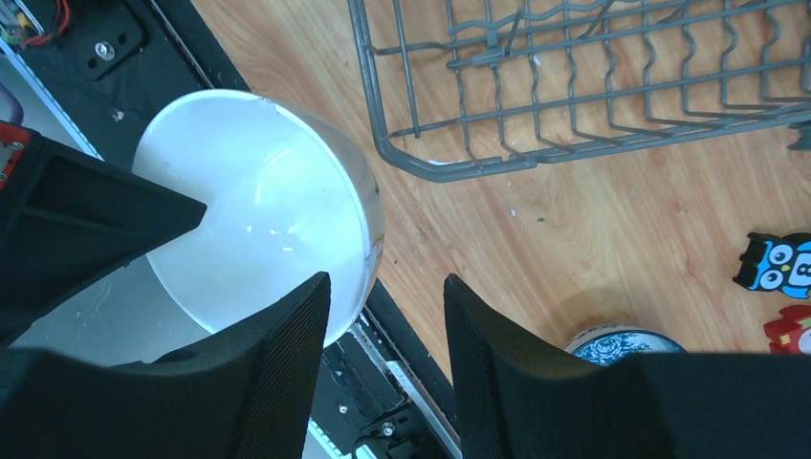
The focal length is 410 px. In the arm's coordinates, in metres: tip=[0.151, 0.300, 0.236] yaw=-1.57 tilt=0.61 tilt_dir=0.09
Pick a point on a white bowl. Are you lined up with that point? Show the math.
White bowl: pixel (243, 153)
Spot straight below the gripper: (410, 184)
Gap right in the picture ≈ -0.077 m
Gap up in the picture ≈ 0.039 m
Picture right, in the arm's axes = (cos(yaw), sin(yaw)) = (cos(-1.57), sin(-1.57)) = (0.001, -1.000)
Picture up, in the arm's axes = (-sin(yaw), cos(yaw)) = (1.000, 0.001)
Move = gap right × picture right + gap up × picture up = -0.077 × (0.001, -1.000) + 0.039 × (1.000, 0.001) = (0.039, 0.077) m
New position = tip + move = (0.151, 0.300) + (0.039, 0.077) = (0.190, 0.377) m
Distance to move = √(0.039² + 0.077²) = 0.086 m
Lined up (within 0.02 m)? 0.086 ≥ 0.02, so no
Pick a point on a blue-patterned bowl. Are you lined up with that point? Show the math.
Blue-patterned bowl: pixel (609, 341)
Spot straight below the gripper: (410, 184)
Gap right in the picture ≈ 0.171 m
Gap up in the picture ≈ -0.125 m
Picture right, in the arm's axes = (cos(yaw), sin(yaw)) = (cos(-1.57), sin(-1.57)) = (0.001, -1.000)
Picture up, in the arm's axes = (-sin(yaw), cos(yaw)) = (1.000, 0.001)
Move = gap right × picture right + gap up × picture up = 0.171 × (0.001, -1.000) + (-0.125) × (1.000, 0.001) = (-0.125, -0.171) m
New position = tip + move = (0.151, 0.300) + (-0.125, -0.171) = (0.026, 0.129) m
Distance to move = √((-0.125)² + (-0.171)²) = 0.212 m
Lined up (within 0.02 m)? 0.212 ≥ 0.02, so no
